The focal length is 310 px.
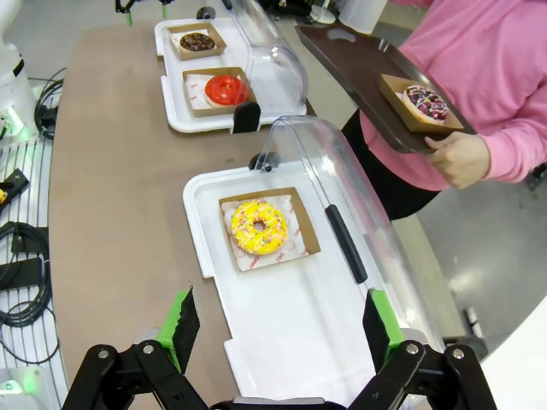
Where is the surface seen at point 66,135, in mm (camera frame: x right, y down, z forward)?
(-430, -160, 525)

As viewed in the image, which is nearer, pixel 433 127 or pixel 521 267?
pixel 433 127

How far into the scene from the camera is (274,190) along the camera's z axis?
21.36 inches

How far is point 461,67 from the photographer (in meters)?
0.49

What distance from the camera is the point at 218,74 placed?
2.202 ft

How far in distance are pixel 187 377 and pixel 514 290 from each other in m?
2.46

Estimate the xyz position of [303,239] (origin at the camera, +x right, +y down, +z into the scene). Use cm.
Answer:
(5.1, 4.6, 53.1)

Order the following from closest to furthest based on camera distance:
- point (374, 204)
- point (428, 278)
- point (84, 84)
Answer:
point (374, 204)
point (84, 84)
point (428, 278)

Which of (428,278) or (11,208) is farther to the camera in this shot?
(428,278)

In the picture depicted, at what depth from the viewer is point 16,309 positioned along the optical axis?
1.520 feet

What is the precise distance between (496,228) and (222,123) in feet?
8.02

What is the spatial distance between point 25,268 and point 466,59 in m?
1.00

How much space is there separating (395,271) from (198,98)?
525 millimetres

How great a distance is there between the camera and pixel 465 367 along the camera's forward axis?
0.08 meters

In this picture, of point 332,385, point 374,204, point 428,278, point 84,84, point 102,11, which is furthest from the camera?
point 102,11

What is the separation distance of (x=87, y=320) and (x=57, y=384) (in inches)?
8.82

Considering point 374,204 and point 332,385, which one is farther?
point 332,385

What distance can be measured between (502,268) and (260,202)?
7.484ft

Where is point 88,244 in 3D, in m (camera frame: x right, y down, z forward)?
(-0.306, 0.053, 0.446)

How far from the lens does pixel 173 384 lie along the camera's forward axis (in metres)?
0.07

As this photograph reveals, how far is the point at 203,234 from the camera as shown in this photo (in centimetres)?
48.0

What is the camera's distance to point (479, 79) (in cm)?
46.2

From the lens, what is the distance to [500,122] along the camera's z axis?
1.544ft
